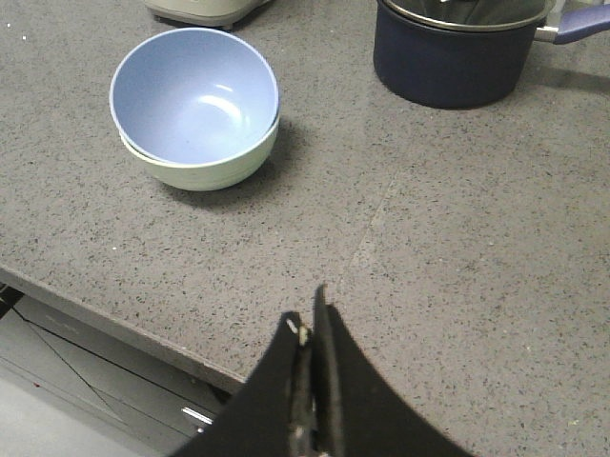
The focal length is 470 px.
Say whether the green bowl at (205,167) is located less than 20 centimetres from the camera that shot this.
No.
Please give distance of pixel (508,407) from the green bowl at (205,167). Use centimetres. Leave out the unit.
25.8
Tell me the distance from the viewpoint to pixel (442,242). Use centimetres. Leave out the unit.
36.6
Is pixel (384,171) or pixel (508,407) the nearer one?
pixel (508,407)
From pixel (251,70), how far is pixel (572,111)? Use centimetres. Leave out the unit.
31.5
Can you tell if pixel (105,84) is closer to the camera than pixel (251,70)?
No.
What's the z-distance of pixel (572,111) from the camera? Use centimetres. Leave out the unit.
46.5
